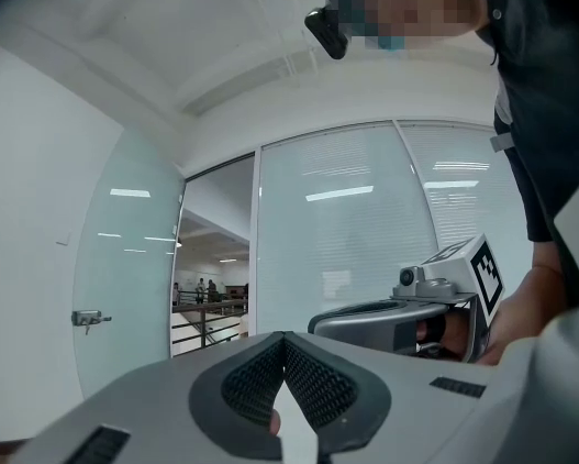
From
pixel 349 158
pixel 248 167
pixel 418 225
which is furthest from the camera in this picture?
pixel 248 167

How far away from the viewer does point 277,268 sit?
1004mm

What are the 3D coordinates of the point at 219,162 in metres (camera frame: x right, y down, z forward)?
(-0.675, -0.695, 1.505)

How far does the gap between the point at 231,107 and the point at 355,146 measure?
67.15 inches

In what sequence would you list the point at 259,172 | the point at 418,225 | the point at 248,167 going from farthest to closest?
the point at 248,167
the point at 259,172
the point at 418,225

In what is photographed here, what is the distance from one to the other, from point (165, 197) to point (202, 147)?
0.755 meters

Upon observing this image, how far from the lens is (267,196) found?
3.931ft

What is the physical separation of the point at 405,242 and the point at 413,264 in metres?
0.127

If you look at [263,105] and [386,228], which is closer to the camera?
[386,228]

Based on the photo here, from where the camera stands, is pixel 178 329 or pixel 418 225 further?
pixel 178 329

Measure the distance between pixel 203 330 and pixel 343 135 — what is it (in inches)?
104.04

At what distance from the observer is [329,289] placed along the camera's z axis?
0.875 metres

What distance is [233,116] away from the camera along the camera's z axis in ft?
5.632

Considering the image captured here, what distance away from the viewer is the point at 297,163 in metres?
1.210

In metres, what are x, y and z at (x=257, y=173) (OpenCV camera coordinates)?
(-0.250, -0.474, 1.293)

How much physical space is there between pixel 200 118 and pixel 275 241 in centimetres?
233.8

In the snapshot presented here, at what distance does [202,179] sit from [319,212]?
1.471 m

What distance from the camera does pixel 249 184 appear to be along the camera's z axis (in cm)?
167.7

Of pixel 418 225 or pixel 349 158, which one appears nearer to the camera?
pixel 418 225

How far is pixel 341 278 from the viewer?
2.871ft

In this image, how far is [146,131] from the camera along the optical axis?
133.1 centimetres

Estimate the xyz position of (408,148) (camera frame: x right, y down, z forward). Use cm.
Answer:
(80.8, -58.4, 96.7)

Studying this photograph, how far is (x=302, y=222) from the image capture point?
105.0cm
